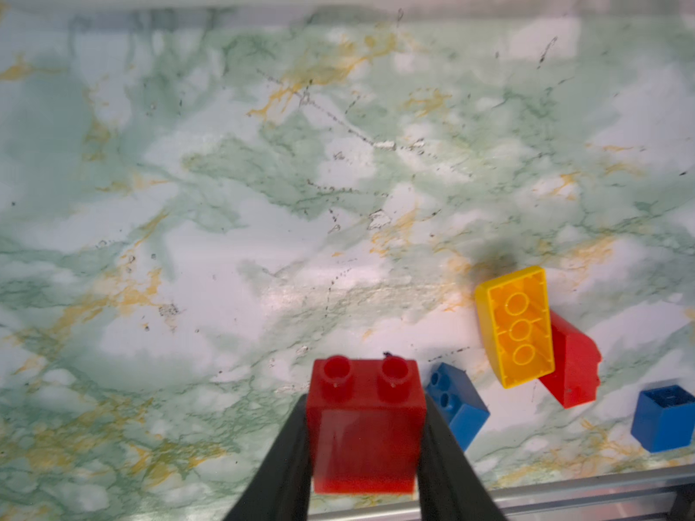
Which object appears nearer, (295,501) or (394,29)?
(295,501)

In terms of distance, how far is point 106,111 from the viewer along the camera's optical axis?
0.431ft

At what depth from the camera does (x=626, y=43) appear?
132 millimetres

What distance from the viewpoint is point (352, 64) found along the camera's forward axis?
0.426ft

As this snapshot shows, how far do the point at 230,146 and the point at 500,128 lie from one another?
0.134 m

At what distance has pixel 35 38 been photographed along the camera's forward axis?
122mm

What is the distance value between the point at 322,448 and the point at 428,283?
0.107 metres

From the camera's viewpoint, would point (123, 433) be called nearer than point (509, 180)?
No

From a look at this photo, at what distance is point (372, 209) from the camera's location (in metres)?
0.153

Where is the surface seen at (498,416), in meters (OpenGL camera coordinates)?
(0.106, -0.101, -0.206)

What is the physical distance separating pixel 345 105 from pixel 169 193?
0.307ft

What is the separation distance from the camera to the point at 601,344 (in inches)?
7.57

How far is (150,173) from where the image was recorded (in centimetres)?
14.1

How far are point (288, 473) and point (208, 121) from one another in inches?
5.26

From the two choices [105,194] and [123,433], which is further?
[123,433]

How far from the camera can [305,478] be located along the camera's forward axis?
0.085 metres

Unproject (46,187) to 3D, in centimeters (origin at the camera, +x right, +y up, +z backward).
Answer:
(-13.8, 3.2, -14.1)

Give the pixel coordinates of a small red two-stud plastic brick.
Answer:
[363,432]
